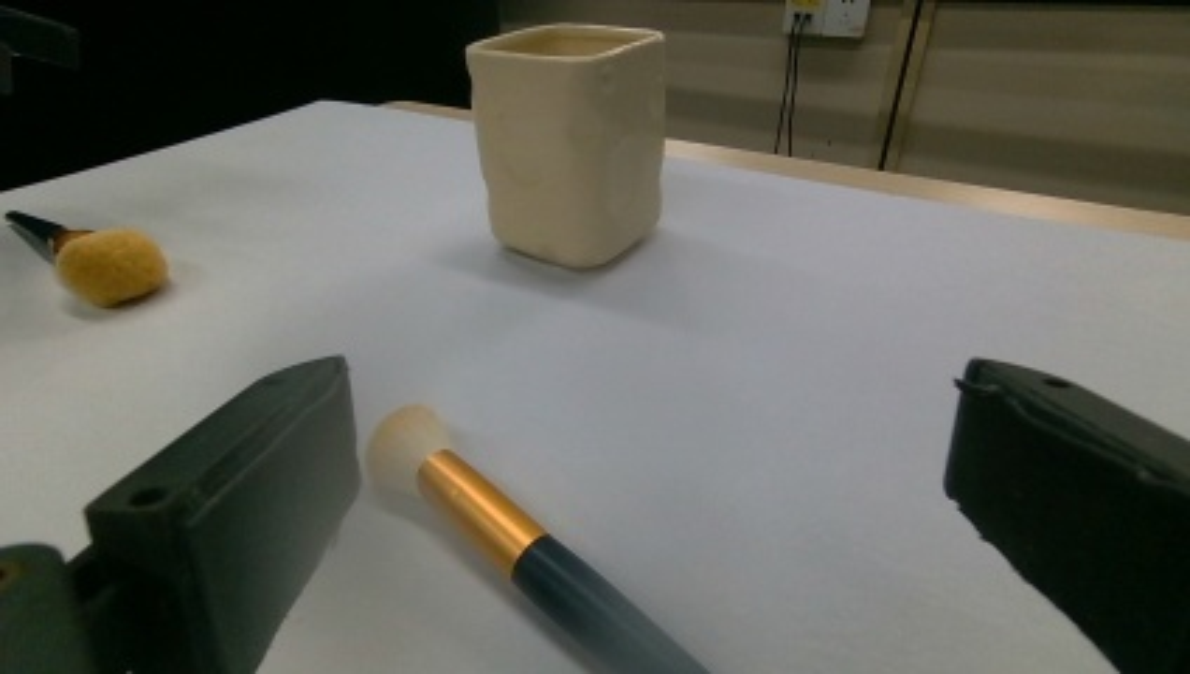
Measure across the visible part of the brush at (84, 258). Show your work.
True span: about 3.4 cm
Opposite edges: (79, 295), (89, 231)
Apparent span = sqrt((89 - 79)^2 + (295 - 231)^2) = 65 px
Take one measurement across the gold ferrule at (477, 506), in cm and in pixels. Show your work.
True span: about 1.5 cm
Opposite edges: (459, 525), (495, 490)
Apparent span = sqrt((495 - 459)^2 + (525 - 490)^2) = 50 px
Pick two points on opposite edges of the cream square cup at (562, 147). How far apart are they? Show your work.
True span: about 9.7 cm
Opposite edges: (478, 147), (663, 147)
Apparent span = 663 - 478 = 185 px
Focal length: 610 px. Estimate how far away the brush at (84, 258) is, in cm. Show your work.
Distance = focal length * true span / apparent span = 610 * 3.4 / 65 = 31.9 cm
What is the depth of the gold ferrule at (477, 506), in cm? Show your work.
Distance = focal length * true span / apparent span = 610 * 1.5 / 50 = 18.3 cm
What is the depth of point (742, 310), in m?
0.29
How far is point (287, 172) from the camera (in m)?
0.48
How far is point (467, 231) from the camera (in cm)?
37.6
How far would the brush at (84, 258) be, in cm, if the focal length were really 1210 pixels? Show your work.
Distance = focal length * true span / apparent span = 1210 * 3.4 / 65 = 63.3 cm
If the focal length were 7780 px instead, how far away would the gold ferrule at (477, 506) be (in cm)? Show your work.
Distance = focal length * true span / apparent span = 7780 * 1.5 / 50 = 233.4 cm
